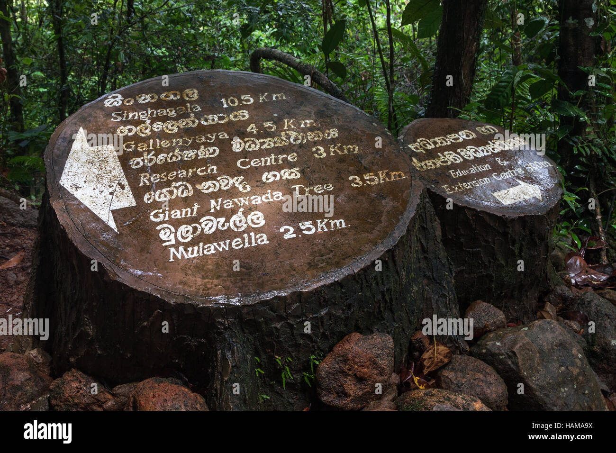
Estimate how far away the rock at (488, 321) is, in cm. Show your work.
Endpoints: (473, 332), (506, 319)
Actual size ≈ 17.0 cm
Size in the image = sqrt((506 - 473)^2 + (332 - 319)^2) = 35 px
Focal length ≈ 490 px
Depth = focal length * actual size / size in the image = 490 * 17.0 / 35 = 238.0 cm
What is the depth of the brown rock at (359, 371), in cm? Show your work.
Endpoints: (315, 371), (393, 371)
Actual size ≈ 28.2 cm
Size in the image = 393 - 315 = 78 px
Depth = focal length * actual size / size in the image = 490 * 28.2 / 78 = 177.2 cm
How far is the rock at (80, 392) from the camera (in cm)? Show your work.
Endpoints: (48, 397), (112, 397)
Actual size ≈ 22.8 cm
Size in the image = 112 - 48 = 64 px
Depth = focal length * actual size / size in the image = 490 * 22.8 / 64 = 174.6 cm
